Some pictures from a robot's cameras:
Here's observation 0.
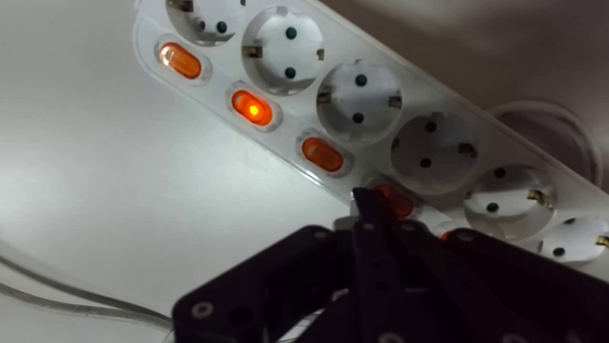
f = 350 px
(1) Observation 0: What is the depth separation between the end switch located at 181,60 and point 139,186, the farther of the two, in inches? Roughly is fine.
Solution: 3 inches
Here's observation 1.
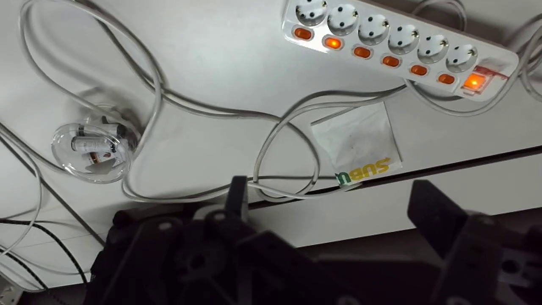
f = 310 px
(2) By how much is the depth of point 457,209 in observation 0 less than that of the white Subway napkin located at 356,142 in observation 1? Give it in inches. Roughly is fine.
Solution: 15 inches
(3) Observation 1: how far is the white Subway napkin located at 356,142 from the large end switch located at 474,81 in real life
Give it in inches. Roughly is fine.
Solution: 8 inches
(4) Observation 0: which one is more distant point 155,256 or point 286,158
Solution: point 155,256
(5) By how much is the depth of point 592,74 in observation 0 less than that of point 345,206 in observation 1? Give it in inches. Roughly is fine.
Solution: 19 inches
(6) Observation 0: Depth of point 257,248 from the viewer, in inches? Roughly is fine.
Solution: 10 inches
